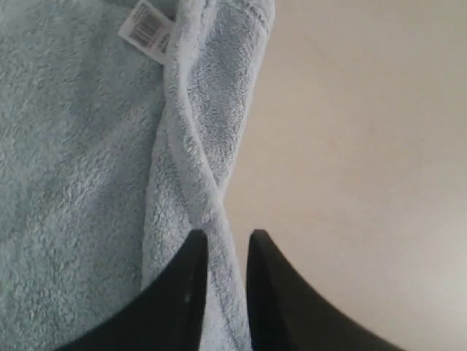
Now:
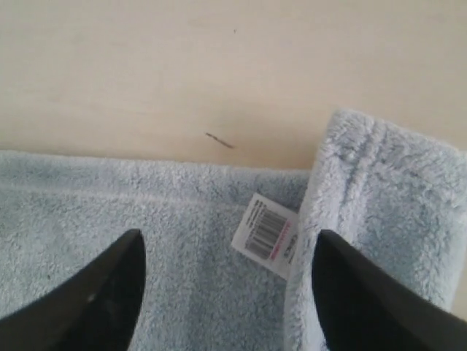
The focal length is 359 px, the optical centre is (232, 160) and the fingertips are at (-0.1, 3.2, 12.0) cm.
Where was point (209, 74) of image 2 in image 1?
out of view
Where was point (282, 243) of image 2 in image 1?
[157, 38]
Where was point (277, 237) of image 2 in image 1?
[154, 33]
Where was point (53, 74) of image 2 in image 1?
out of view
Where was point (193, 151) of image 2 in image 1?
out of view
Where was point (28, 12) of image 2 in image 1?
out of view
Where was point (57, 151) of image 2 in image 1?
out of view
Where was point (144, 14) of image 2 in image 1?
out of view
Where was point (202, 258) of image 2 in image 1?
[92, 38]
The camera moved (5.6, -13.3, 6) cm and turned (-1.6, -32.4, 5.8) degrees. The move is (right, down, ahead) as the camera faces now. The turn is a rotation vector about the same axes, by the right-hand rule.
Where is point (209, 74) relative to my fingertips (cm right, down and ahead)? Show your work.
Match in image 1: out of view, so can't triangulate
Depth ≈ 19.8 cm
Right of the camera = (x - centre x) × depth / focal length = (209 - 232) × 19.8 / 359 = -1.3 cm
Down from the camera = (y - centre y) × depth / focal length = (74 - 160) × 19.8 / 359 = -4.7 cm
Offset = (right, down, depth) - fingertips = (-1.3, -4.7, 19.8) - (-0.1, 3.2, 12.0) = (-1.2, -7.9, 7.8) cm
Is that point where the fingertips would close? no
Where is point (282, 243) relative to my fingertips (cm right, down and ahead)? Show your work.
Match in image 1: (157, 38)
Lens distortion: small
With the camera's turn undone = (157, 38) rotated by (1.6, 32.4, -5.8) degrees = (353, 20)
Shift in y = 20 - 243 = -223 px
Pixels from centre = 20 - 160 = -140 px
Depth = (focal length × move down - pixels from centre × move ahead) / shift = (359 × (-13.3) - (-140) × 6) / (-223) = (-4774.7 - (-840)) / (-223) = -3934.7 / (-223) = 17.6 cm
Right of the camera = (x - centre x) × depth / focal length = (282 - 232) × 17.6 / 359 = 2.5 cm
Down from the camera = (y - centre y) × depth / focal length = (243 - 160) × 17.6 / 359 = 4.1 cm
Offset = (right, down, depth) - fingertips = (2.5, 4.1, 17.6) - (-0.1, 3.2, 12.0) = (2.6, 0.9, 5.6) cm
Is that point where the fingertips would close? no
